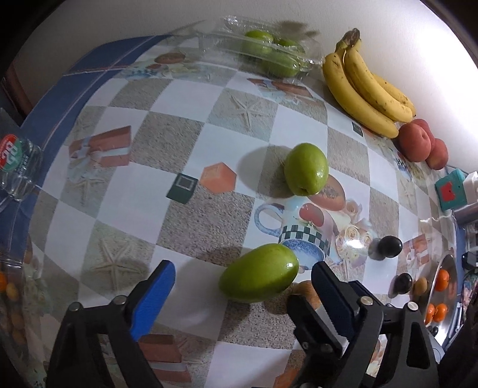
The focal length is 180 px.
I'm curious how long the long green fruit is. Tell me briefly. around 5 centimetres
